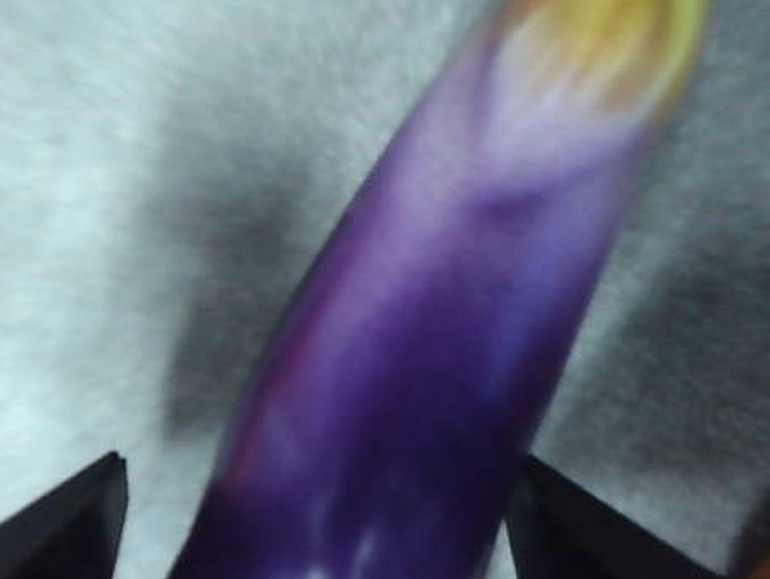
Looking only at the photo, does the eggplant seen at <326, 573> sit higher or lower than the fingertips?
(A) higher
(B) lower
(B) lower

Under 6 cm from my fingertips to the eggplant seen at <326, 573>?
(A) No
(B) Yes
(B) Yes

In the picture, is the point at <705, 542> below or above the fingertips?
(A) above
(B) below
(B) below

